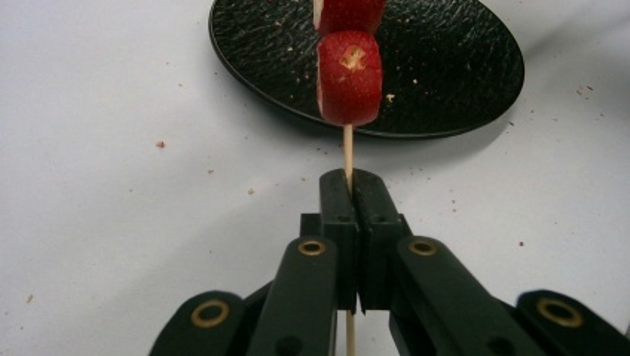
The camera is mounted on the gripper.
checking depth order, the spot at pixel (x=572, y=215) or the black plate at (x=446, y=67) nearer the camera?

The spot at pixel (x=572, y=215) is closer.

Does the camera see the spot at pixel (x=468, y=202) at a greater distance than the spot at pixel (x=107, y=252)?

Yep

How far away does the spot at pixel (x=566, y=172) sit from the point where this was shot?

Somewhere near 187mm.

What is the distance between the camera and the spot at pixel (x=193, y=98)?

Looks like 191mm.

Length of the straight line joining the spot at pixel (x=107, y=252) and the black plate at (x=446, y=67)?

The distance is about 221mm.

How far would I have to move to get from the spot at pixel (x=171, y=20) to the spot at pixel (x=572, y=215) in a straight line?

approx 285mm

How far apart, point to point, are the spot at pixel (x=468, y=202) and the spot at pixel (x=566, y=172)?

Looks like 71mm.

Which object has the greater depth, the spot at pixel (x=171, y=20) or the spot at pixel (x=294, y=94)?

Farther: the spot at pixel (x=171, y=20)

